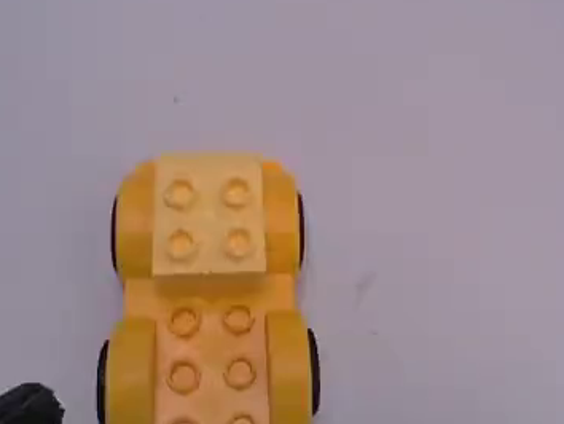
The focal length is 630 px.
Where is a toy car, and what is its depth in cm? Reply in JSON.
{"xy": [227, 294], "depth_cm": 18.9}
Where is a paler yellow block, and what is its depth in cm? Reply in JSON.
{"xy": [209, 215], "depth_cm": 18.3}
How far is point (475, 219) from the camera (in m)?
0.24
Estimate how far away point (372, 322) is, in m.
0.22
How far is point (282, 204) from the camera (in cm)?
19.8
